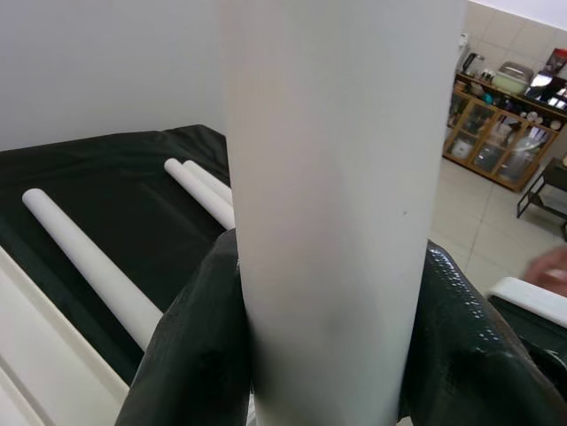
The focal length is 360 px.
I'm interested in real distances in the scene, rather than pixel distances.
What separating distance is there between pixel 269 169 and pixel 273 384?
0.039m

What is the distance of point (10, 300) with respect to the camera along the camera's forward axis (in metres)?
0.323

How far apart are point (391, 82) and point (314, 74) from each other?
12 mm

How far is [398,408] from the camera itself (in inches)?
2.68

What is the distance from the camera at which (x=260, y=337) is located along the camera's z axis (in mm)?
63

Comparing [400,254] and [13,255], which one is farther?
[13,255]

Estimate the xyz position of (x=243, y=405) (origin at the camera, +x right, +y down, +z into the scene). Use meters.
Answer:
(-0.008, 0.034, 0.063)

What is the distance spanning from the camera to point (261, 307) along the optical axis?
61 millimetres

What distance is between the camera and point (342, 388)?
61 mm

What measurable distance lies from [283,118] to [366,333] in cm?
3.6

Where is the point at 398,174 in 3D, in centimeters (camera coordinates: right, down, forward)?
(1.7, -0.6, 5.5)

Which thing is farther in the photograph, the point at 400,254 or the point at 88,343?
the point at 88,343

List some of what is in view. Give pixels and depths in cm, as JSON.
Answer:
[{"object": "leg", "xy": [337, 196], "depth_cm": 5.3}]

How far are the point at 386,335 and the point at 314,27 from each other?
50 mm

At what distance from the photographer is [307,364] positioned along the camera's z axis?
0.199 ft

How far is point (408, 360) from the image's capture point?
6.6 centimetres

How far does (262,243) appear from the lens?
5.8 centimetres
